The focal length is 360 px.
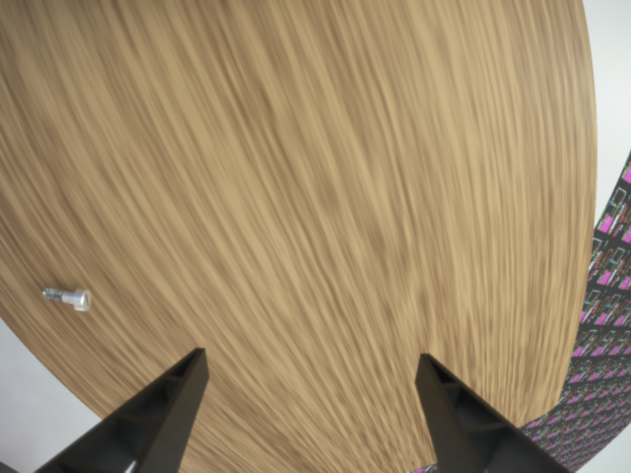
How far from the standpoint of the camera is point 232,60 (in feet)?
0.326

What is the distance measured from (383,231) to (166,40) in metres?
0.100

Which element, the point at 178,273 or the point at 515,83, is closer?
the point at 515,83

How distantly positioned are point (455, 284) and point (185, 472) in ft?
0.756

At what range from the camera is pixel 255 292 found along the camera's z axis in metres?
0.142

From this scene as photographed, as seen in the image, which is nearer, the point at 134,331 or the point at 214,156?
the point at 214,156

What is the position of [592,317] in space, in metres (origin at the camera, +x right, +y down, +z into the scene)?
(1.356, 0.400, 1.388)

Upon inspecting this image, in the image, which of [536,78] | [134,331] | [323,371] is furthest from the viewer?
[323,371]

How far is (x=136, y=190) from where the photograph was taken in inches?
4.55

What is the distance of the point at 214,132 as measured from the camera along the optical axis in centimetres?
11.0

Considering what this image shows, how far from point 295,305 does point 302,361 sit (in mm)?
35

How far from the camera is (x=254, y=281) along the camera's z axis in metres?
0.139

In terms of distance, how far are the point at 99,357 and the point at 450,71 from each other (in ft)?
0.647

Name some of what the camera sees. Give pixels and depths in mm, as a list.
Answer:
- bolt [66,296]: 126 mm

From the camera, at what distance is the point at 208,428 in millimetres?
187

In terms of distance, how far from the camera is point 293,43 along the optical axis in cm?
9.9

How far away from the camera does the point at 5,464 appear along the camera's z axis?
225mm

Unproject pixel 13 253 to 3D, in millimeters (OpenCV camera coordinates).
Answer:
(-132, 8, 120)
